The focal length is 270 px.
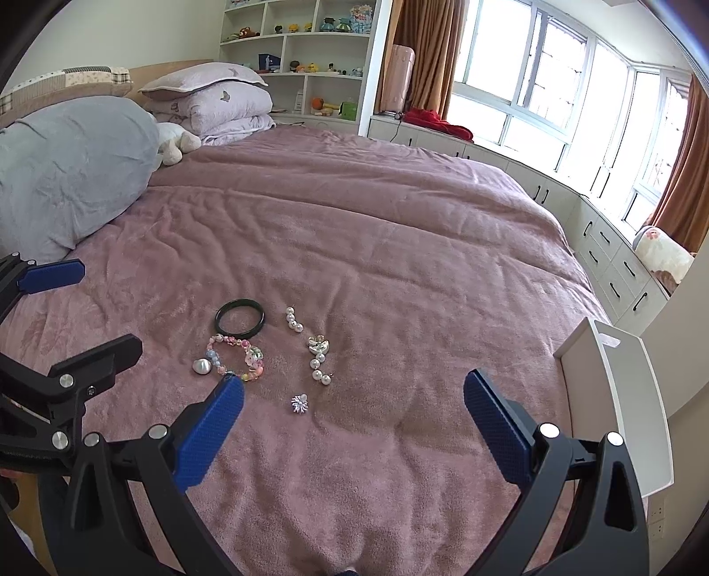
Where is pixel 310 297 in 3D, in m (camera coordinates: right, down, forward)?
(-0.066, 0.004, 0.403)

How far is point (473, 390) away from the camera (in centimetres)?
10.3

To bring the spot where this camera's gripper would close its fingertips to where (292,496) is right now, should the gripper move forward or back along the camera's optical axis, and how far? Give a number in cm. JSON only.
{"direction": "forward", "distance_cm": 6.3}

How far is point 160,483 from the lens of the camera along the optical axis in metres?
0.04

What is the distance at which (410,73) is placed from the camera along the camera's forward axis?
157.7 cm

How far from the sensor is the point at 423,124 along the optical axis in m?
1.65

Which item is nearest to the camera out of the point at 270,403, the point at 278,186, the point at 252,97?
the point at 270,403

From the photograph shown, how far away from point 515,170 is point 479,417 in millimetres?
2125

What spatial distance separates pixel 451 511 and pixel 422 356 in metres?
0.20

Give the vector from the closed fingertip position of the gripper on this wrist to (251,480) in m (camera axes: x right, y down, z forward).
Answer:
(-0.096, 0.134, 0.067)

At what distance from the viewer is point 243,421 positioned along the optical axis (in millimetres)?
247

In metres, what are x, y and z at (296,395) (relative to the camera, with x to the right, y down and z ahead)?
(-0.066, 0.115, 0.293)

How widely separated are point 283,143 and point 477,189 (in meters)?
0.89

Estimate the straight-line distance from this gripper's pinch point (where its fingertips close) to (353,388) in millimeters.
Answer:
189

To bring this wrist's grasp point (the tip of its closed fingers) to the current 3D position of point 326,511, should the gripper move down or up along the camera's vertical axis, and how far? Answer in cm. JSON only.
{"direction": "down", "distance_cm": 15.6}

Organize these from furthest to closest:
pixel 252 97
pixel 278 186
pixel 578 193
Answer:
pixel 578 193 → pixel 252 97 → pixel 278 186

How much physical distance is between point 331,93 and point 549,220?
4.706 feet

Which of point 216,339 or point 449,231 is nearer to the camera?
point 216,339

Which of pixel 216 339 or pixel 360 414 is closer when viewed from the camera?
pixel 360 414

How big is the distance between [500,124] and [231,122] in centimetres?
224.2

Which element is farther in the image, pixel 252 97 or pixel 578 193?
pixel 578 193

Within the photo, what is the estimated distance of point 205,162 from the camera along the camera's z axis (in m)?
0.79

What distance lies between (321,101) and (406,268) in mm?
1529

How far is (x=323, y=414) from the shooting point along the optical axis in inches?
11.12

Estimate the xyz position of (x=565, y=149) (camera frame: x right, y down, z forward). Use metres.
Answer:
(2.050, -1.421, 1.753)

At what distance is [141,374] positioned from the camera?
249mm

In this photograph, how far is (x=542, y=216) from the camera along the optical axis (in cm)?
72.2
